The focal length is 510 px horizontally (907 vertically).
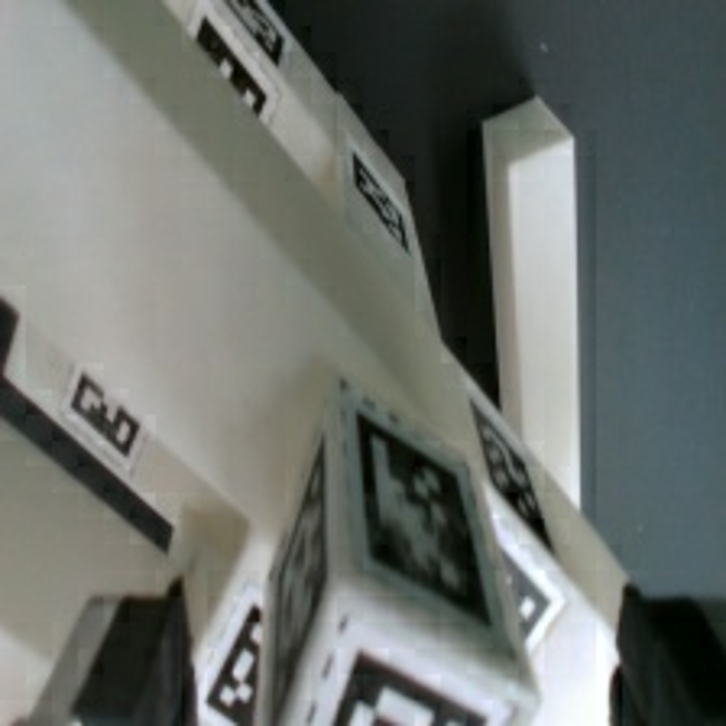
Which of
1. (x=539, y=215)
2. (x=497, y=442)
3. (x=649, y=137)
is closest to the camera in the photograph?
(x=497, y=442)

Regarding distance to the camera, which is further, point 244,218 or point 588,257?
point 588,257

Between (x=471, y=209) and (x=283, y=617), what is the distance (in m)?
0.134

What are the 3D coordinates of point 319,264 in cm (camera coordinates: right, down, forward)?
(-0.9, -0.9, 9.3)

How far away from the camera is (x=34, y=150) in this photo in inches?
2.99

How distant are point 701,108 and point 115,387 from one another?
20.2 cm

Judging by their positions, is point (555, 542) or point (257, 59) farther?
point (257, 59)

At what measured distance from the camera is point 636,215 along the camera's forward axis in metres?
0.198

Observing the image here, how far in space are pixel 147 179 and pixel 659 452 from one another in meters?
0.228

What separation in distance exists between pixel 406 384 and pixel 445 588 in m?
0.029

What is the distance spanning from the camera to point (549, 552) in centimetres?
11.1

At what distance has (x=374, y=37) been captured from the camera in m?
0.172

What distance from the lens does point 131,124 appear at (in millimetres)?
77

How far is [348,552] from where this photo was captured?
0.065m

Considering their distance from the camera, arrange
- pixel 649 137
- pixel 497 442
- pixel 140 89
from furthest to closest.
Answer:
pixel 649 137 → pixel 497 442 → pixel 140 89

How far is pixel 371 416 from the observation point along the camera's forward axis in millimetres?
86

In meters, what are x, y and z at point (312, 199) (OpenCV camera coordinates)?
(-0.011, -0.018, 0.104)

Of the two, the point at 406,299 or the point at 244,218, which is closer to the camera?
the point at 244,218

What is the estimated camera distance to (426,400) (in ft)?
0.329

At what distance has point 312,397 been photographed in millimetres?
92

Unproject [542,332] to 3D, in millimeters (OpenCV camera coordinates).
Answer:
(59, -5, 174)

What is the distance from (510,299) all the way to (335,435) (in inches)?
4.44
